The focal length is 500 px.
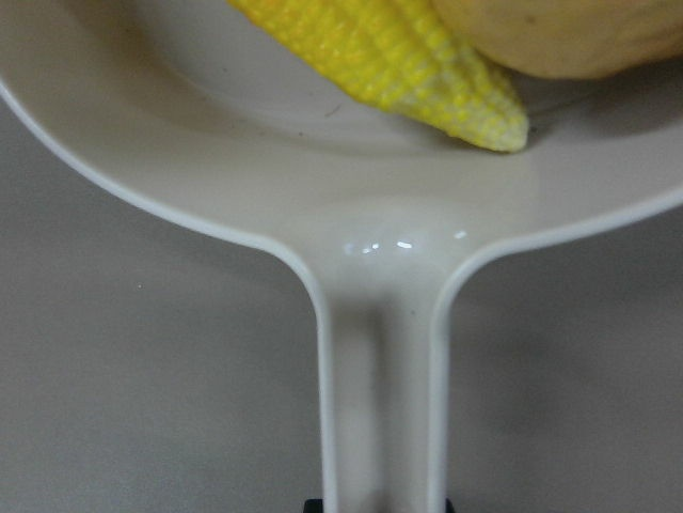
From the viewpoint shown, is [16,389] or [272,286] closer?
[272,286]

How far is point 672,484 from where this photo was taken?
0.537ft

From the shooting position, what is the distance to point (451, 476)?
0.178 metres

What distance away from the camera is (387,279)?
0.130 meters

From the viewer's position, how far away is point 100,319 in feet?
0.646

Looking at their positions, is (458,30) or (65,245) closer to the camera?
(458,30)

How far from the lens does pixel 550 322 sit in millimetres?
161

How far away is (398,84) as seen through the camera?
0.127 metres

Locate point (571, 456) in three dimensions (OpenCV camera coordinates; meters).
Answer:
(0.078, 0.067, 0.168)

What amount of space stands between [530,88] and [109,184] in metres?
0.118

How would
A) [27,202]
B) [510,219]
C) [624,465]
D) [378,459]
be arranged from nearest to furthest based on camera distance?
[510,219], [378,459], [624,465], [27,202]

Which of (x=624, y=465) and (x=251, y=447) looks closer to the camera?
(x=624, y=465)

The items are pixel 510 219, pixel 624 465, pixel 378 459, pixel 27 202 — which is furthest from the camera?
pixel 27 202

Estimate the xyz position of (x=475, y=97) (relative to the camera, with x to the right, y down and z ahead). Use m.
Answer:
(0.035, -0.042, 0.130)

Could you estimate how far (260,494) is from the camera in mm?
198

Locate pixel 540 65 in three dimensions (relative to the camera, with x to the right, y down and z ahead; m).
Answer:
(0.044, -0.043, 0.110)

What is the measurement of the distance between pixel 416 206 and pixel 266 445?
11.6 centimetres

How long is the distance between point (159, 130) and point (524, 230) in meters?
0.110

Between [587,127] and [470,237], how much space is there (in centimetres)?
5.0

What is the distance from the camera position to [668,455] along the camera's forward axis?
162mm

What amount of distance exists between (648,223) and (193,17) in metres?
0.160

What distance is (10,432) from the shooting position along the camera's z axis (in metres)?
0.218
